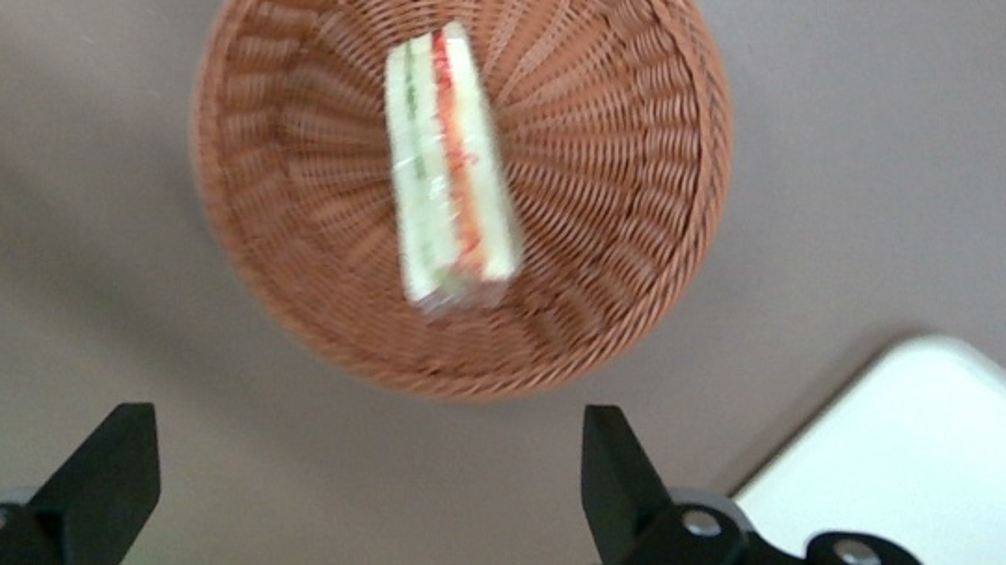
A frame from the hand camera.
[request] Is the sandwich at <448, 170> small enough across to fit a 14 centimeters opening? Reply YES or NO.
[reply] YES
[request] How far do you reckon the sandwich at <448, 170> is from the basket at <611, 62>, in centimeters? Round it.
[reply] 13 centimeters
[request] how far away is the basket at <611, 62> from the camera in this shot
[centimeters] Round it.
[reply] 41 centimeters
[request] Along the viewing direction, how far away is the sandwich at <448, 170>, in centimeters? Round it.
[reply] 35 centimeters
